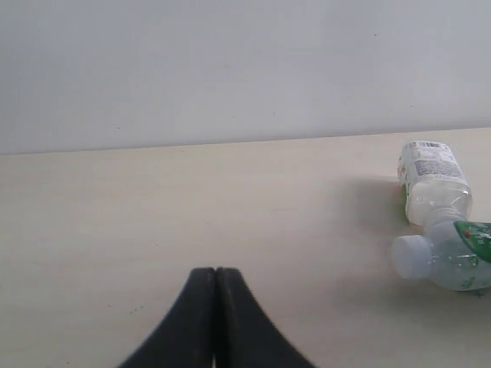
### What advance is still needed to bring the fingertips level with the white-label bottle at pixel (433, 180)?
0.342 meters

### From the jaws, how far left or right is the white-label bottle at pixel (433, 180)?
0.239 meters right

